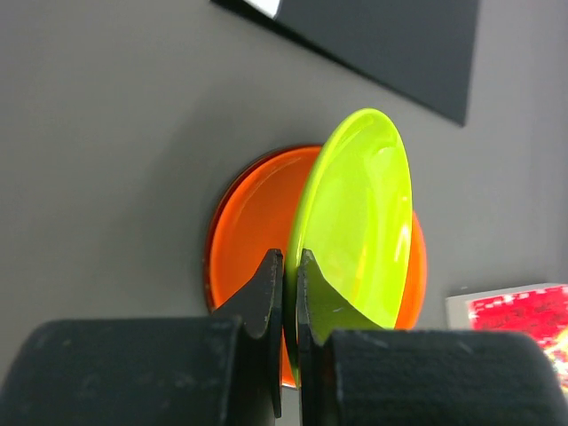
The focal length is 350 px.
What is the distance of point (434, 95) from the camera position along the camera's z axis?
301 mm

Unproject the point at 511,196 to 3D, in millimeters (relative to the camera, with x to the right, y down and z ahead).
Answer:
(212, -16, 326)

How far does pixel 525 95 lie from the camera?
13.92 inches

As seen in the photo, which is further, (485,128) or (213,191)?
(485,128)

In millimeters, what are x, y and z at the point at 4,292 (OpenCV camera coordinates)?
(-146, 40, 176)

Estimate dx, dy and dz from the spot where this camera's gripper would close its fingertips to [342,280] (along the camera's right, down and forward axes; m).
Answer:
(0.030, 0.019, 0.050)

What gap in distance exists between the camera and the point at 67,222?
189mm

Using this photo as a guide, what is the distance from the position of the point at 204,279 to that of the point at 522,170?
1.048 feet

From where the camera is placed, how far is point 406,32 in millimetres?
295

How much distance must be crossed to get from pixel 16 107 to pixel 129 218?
8.3 centimetres

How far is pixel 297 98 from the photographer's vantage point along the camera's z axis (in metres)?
0.251

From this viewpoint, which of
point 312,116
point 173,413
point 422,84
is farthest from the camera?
point 422,84

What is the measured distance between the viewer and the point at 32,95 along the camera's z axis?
0.190 meters

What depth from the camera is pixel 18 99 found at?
0.615 feet

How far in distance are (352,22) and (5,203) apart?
26.2 centimetres

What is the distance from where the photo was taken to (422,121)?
294 millimetres

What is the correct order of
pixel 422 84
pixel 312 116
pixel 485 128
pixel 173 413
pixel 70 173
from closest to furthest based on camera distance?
pixel 173 413
pixel 70 173
pixel 312 116
pixel 422 84
pixel 485 128

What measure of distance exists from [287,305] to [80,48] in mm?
199

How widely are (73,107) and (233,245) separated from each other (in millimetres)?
121

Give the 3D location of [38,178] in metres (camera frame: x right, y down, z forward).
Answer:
(-0.136, -0.019, 0.187)

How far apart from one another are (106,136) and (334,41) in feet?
0.575

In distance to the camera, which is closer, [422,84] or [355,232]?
[355,232]

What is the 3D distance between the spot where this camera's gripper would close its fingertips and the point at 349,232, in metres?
0.061

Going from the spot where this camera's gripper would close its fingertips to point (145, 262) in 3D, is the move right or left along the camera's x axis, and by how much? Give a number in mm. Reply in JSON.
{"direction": "left", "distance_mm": 84}

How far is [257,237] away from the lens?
211mm

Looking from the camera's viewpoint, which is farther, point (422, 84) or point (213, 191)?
point (422, 84)

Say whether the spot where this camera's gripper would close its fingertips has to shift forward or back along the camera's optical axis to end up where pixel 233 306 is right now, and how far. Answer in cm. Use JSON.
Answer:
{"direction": "back", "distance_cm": 6.3}
